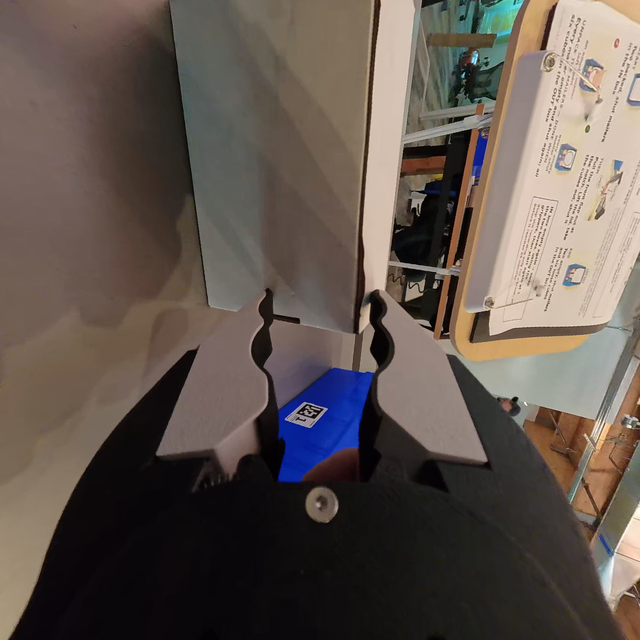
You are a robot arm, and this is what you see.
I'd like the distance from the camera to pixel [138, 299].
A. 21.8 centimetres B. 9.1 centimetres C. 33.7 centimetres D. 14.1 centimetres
D
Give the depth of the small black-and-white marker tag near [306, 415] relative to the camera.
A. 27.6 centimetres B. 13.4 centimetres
A
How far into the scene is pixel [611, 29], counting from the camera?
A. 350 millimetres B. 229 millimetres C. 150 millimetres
B
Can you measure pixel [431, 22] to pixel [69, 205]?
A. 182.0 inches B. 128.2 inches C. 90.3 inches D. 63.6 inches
A
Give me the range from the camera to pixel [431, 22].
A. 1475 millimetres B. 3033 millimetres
B
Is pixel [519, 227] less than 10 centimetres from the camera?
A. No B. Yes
A
